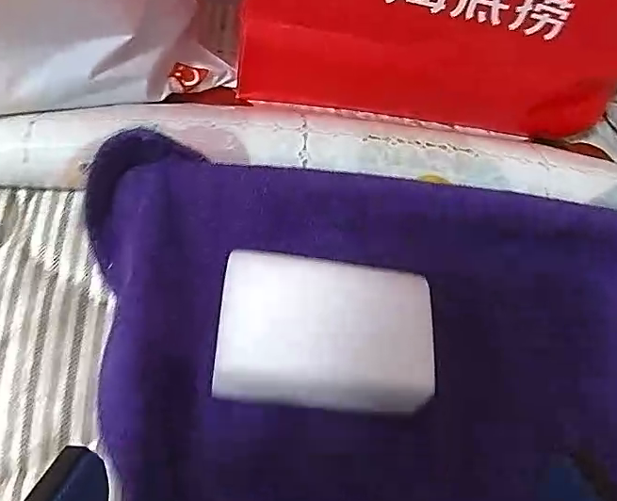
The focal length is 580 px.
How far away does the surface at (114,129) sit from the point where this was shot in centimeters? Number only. 24.3
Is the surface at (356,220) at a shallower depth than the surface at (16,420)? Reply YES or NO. NO
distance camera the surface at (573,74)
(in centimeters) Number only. 29.7
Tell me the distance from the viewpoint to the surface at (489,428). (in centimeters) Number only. 22.8
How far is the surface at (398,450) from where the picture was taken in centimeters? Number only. 21.6
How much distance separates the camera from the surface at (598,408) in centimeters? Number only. 24.3
